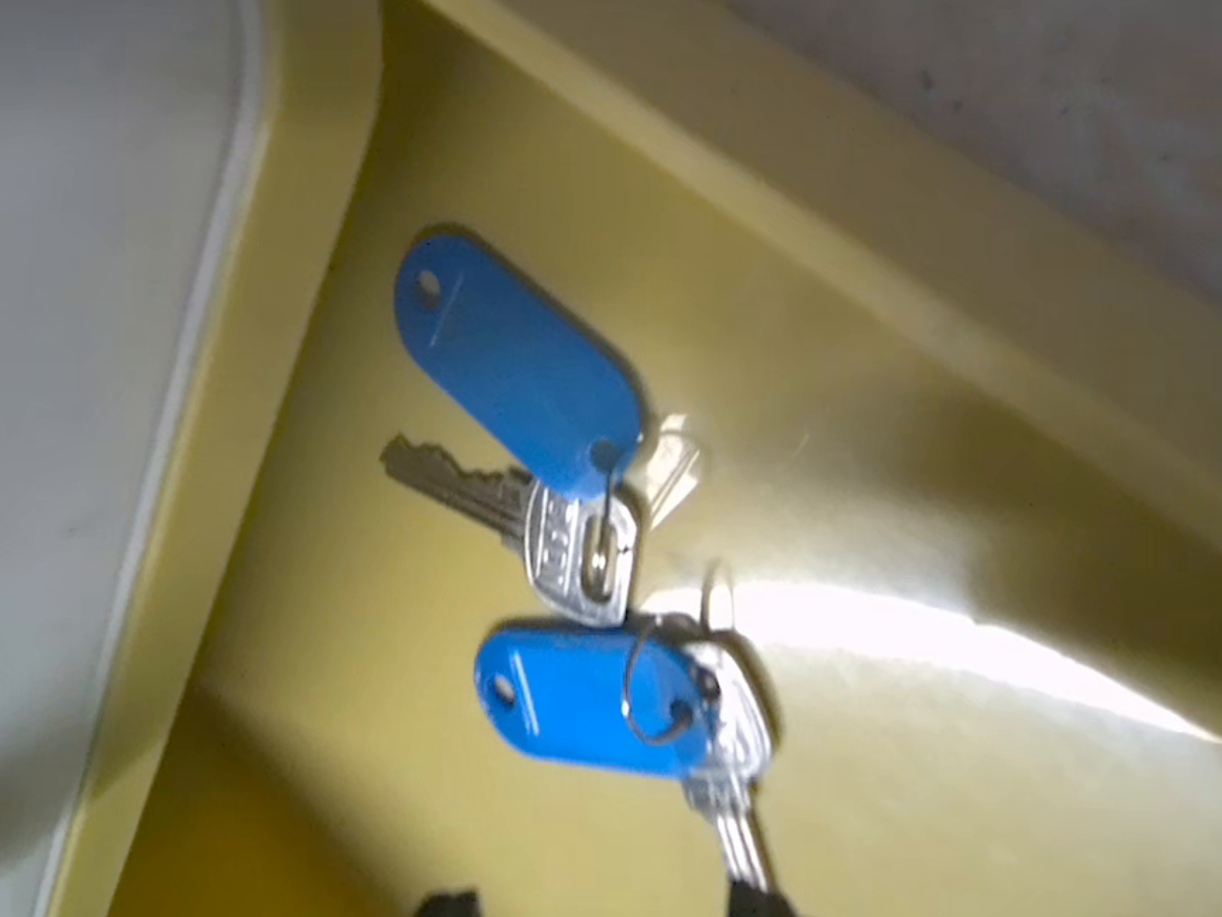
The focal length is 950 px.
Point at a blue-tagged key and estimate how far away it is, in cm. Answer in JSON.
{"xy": [490, 335], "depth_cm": 15.1}
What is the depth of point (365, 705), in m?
0.194
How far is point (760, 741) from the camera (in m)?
0.144
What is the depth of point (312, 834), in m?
0.214
